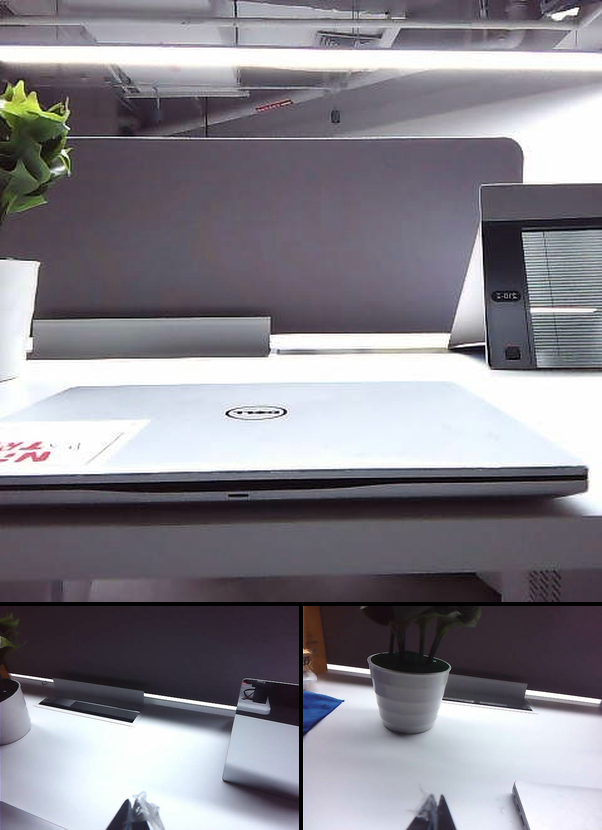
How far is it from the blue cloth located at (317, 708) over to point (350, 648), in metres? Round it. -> 0.30 meters
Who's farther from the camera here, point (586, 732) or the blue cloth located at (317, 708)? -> Point (586, 732)
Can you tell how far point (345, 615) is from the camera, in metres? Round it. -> 0.65 meters
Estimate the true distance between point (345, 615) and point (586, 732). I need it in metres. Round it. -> 0.77 meters
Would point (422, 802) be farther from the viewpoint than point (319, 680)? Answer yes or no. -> No
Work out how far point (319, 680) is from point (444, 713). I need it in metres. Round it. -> 0.40 meters
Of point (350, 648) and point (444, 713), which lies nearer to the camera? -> Point (444, 713)
